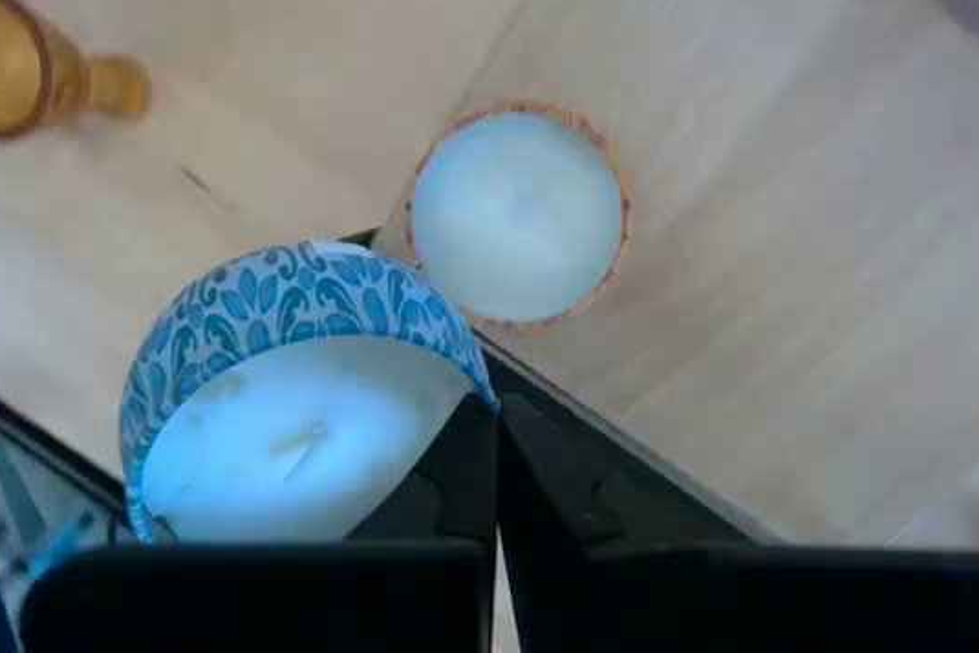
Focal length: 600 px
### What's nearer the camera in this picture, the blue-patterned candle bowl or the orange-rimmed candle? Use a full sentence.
Measured from the camera, the closer of the blue-patterned candle bowl and the orange-rimmed candle is the blue-patterned candle bowl.

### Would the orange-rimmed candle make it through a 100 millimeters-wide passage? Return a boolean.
True

